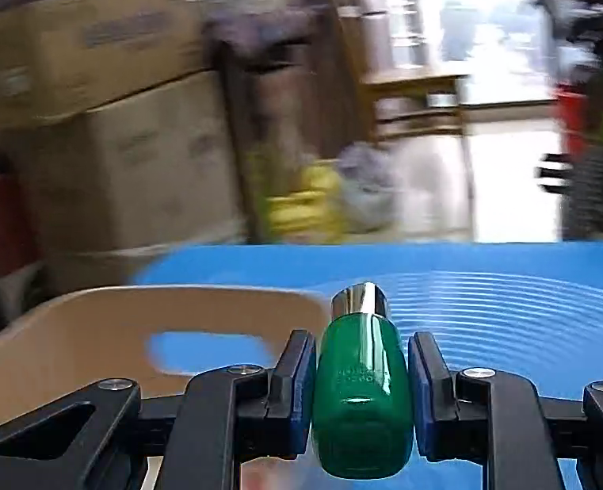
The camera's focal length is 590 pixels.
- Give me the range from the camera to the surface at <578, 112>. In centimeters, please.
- 185.3 cm.
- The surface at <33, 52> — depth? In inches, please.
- 32.0 in.
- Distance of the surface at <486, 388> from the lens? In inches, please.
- 3.7 in.
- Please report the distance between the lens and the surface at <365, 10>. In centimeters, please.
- 232.6 cm.
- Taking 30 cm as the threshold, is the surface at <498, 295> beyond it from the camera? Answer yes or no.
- Yes.
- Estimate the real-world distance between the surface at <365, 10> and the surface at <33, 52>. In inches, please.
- 70.5 in.
